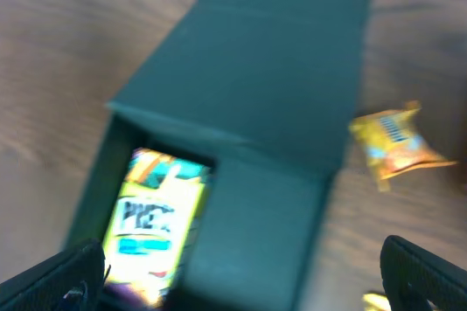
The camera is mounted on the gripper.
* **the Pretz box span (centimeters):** 12.7
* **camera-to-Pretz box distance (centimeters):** 26.7
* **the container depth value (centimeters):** 28.5
